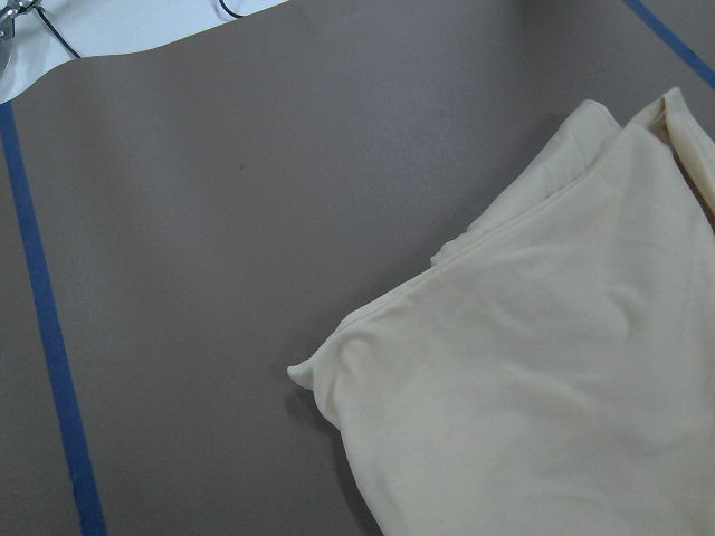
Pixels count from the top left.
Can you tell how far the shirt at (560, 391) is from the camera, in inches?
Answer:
The camera is separated from the shirt at (560, 391) by 9.3in.
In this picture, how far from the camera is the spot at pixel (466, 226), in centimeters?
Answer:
The spot at pixel (466, 226) has a depth from the camera of 27.7cm.
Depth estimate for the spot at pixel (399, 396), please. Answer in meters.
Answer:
The spot at pixel (399, 396) has a depth from the camera of 0.239m.
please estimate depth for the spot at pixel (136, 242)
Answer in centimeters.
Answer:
The spot at pixel (136, 242) appears at a camera distance of 28.0cm.
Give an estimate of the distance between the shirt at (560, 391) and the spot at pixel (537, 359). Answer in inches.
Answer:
Taking depth into account, the shirt at (560, 391) and the spot at pixel (537, 359) are 0.7in apart.
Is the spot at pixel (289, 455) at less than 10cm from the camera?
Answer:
no
